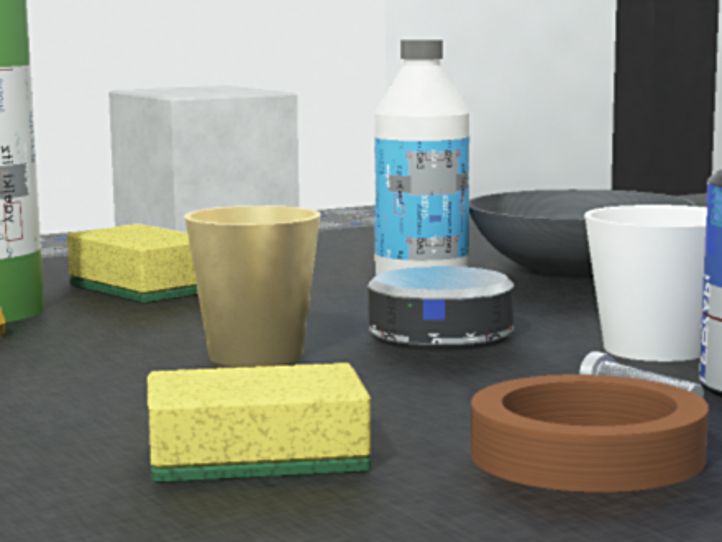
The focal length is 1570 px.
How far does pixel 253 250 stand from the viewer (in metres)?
0.831

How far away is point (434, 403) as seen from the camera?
772 mm

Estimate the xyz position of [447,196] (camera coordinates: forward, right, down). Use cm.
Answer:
(109.2, 6.0, -5.2)

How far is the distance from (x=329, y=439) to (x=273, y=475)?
0.091ft

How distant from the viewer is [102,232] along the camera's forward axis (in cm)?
108.9

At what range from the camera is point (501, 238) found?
110.3cm

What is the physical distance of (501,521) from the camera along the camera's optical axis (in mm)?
597

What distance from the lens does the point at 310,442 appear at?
0.654 meters

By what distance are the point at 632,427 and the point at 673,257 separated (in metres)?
0.218

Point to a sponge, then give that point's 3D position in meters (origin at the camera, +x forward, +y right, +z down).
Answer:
(258, 422), at (0.650, -0.043, 0.063)

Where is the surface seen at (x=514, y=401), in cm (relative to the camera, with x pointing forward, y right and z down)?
(70.1, 6.9, 5.9)

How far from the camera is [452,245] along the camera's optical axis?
1.100 m

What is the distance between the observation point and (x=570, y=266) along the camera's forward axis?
1095mm

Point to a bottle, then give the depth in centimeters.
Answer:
(420, 166), 108.4 centimeters

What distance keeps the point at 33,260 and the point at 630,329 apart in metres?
0.380
